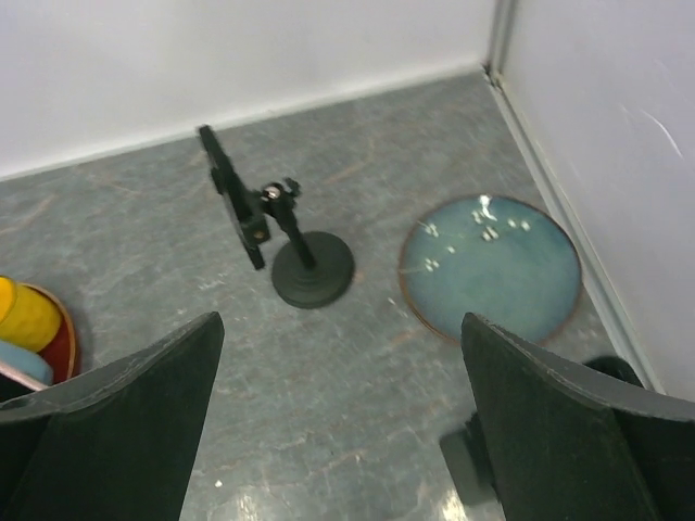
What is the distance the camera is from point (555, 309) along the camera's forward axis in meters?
0.481

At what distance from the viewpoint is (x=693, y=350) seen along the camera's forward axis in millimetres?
425

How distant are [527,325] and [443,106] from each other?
14.98 inches

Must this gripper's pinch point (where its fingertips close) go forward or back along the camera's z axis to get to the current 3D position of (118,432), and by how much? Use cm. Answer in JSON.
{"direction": "back", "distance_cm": 6.7}

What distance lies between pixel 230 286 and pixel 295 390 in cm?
17.4

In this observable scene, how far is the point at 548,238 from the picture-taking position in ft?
1.715

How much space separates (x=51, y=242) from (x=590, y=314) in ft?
2.561

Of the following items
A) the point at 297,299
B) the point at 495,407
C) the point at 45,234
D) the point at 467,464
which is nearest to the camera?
the point at 495,407

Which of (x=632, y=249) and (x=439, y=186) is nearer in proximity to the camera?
(x=632, y=249)

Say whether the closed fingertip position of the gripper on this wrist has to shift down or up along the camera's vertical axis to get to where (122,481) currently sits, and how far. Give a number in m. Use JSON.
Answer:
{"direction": "down", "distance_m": 0.023}

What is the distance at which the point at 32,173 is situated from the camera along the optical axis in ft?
2.474

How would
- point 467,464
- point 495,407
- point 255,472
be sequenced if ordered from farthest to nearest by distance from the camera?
point 255,472, point 467,464, point 495,407

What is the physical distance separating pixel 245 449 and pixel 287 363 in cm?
10.7

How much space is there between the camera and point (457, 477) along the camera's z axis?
43.2 centimetres

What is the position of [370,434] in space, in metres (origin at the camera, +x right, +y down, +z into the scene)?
(0.028, 0.192, 0.468)

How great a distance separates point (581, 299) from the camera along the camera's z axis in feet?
1.652

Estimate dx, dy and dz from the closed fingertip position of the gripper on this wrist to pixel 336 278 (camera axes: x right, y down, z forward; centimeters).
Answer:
(-1.0, 0.1, 39.8)

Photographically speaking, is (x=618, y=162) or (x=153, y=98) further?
(x=153, y=98)

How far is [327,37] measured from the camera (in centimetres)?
65.4

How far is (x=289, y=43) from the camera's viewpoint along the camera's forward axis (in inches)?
25.81

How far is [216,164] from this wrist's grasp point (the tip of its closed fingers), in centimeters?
25.0

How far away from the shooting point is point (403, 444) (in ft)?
1.505

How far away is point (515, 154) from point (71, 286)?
2.239 ft

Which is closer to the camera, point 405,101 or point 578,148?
point 578,148

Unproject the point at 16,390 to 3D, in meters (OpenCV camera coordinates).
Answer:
(-0.315, 0.123, 0.402)

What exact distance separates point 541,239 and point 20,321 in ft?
2.155

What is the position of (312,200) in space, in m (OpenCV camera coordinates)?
(-0.050, -0.091, 0.631)
